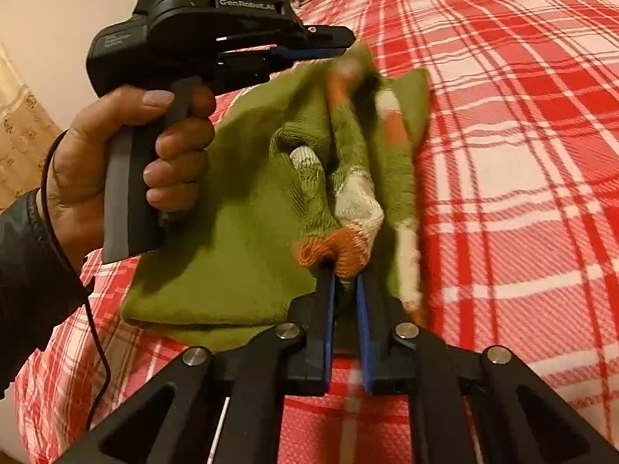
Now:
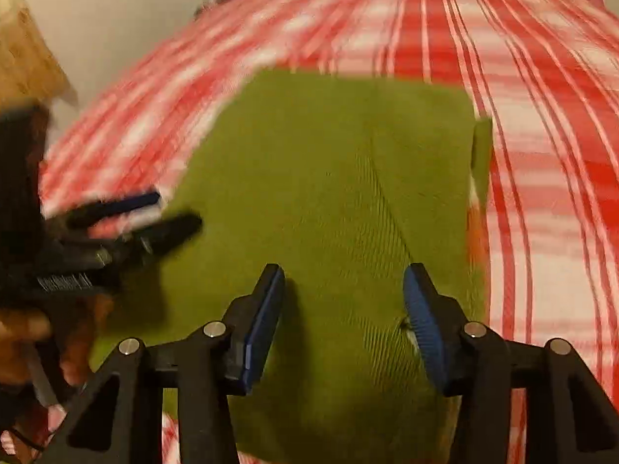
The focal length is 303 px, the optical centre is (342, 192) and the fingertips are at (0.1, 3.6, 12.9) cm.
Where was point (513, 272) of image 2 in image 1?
[457, 167]
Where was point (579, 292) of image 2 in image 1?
[525, 167]
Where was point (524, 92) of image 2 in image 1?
[463, 49]
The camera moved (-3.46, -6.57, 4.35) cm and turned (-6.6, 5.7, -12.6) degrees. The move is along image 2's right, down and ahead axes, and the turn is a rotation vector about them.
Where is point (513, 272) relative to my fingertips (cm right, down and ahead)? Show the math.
Match in image 1: (457, 167)
Lens distortion: too large to triangulate
Depth by eye ≈ 14.1 cm
Right of the camera ≈ 9.3 cm
Down from the camera ≈ 4.3 cm
Offset = (right, down, depth) - fingertips = (9.3, 4.3, 14.1) - (0.1, 3.6, 12.9) = (9.2, 0.7, 1.2) cm
Between the fingers? no
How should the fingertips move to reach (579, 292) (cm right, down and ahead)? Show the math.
Match in image 1: (525, 167)
Lens distortion: too large to triangulate
Depth by eye ≈ 12.0 cm
Right of the camera ≈ 13.0 cm
Down from the camera ≈ 5.5 cm
Offset = (right, down, depth) - fingertips = (13.0, 5.5, 12.0) - (0.1, 3.6, 12.9) = (12.9, 1.9, -0.9) cm
Between the fingers? no
